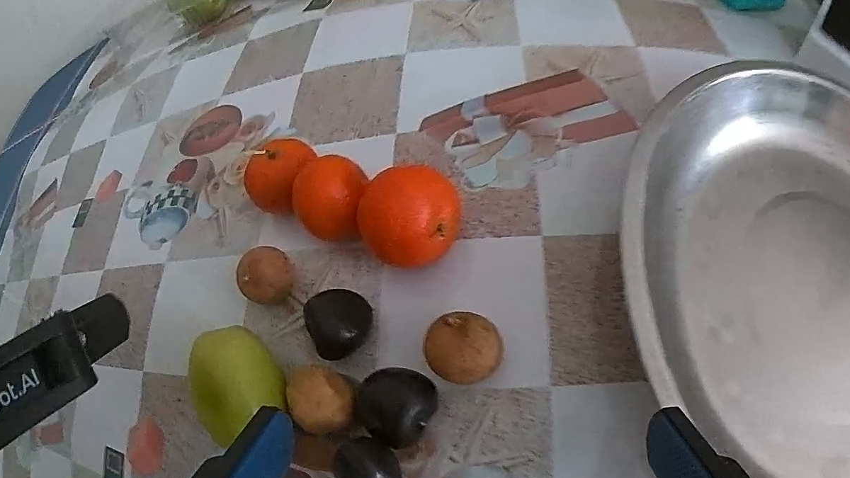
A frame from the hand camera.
Query: Suppose the image is cut in two down the middle and only the right piece is saved. Is the green apple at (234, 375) in the saved piece?
Result: no
Query: Using clock directions with 12 straight ahead, is the green apple nearer 9 o'clock or 3 o'clock for someone in front of the camera facing it?
Result: 3 o'clock
